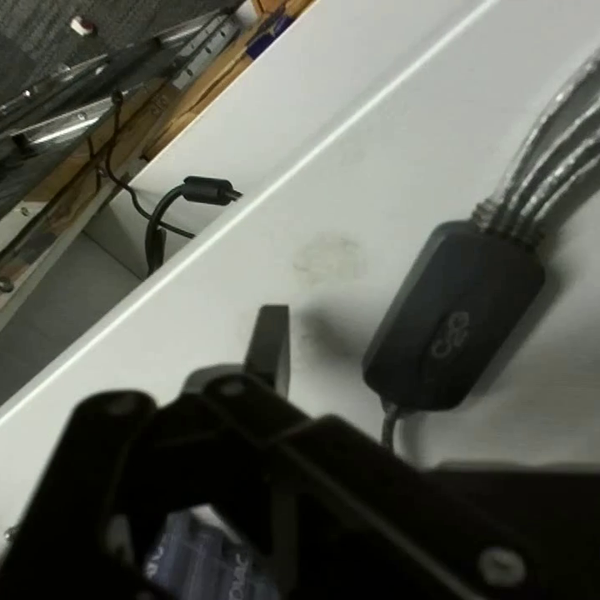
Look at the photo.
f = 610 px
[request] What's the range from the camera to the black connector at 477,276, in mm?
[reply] Approx. 144 millimetres.
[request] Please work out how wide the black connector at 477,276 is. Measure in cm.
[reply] Approx. 3.0 centimetres.
